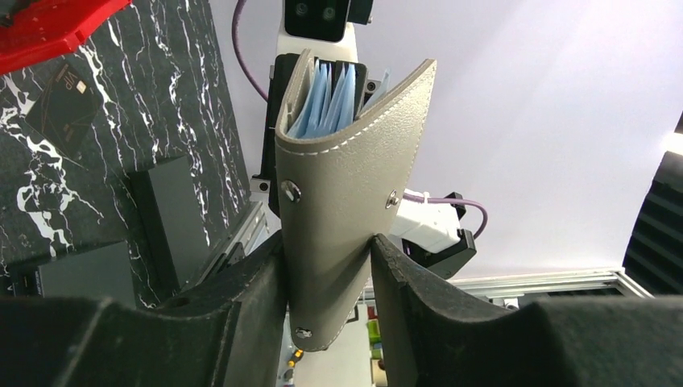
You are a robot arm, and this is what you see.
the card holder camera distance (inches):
4.1
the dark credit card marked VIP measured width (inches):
2.0
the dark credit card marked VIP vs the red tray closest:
red tray
